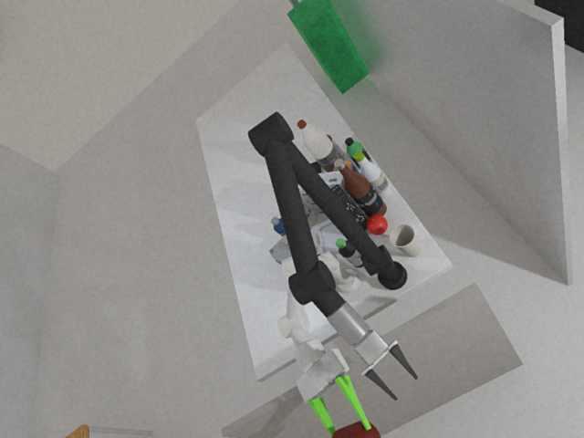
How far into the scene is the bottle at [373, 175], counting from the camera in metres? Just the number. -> 1.25
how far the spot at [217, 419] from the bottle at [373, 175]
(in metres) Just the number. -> 1.70
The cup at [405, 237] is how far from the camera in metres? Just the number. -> 1.19
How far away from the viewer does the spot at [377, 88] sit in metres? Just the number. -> 2.68
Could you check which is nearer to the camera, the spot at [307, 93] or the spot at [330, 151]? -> spot at [330, 151]
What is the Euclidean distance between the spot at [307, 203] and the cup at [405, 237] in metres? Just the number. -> 0.40
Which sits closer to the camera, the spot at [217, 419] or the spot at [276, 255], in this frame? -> spot at [276, 255]
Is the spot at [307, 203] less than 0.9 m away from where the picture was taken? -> no
